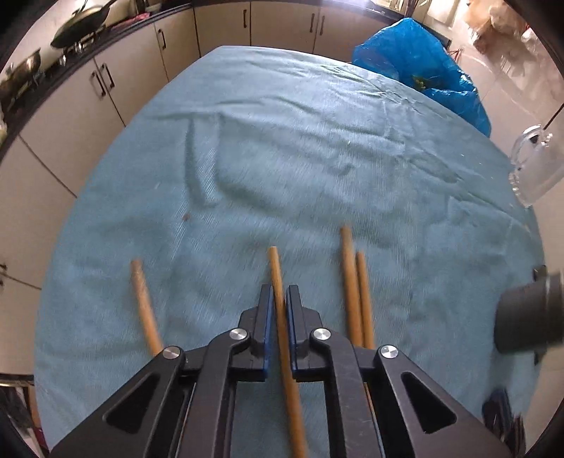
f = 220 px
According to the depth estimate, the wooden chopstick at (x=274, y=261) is 13.4 centimetres from the camera.
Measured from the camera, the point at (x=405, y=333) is 12.2 centimetres away.
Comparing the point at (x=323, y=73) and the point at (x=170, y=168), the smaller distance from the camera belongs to the point at (x=170, y=168).
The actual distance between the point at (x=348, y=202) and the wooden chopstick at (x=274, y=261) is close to 7.3 centimetres.
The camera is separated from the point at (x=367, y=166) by 17.4 centimetres.
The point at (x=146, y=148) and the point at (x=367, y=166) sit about 20.6 centimetres from each other.
